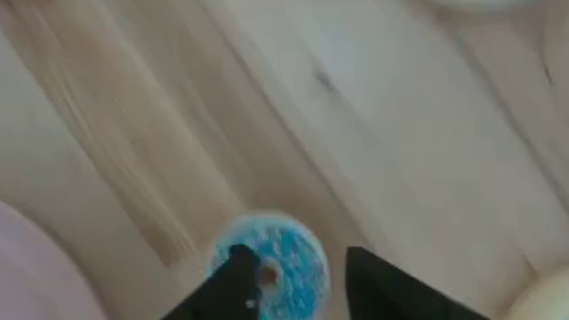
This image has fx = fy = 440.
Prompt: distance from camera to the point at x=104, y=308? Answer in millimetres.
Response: About 184 millimetres

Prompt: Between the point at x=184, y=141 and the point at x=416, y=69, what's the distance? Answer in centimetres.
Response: About 10.2 centimetres

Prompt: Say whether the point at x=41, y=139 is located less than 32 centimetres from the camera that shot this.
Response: Yep

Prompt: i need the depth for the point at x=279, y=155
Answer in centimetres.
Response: About 18.7 centimetres

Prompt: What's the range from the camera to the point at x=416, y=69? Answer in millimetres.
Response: About 189 millimetres

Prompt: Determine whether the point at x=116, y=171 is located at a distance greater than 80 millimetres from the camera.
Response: Yep

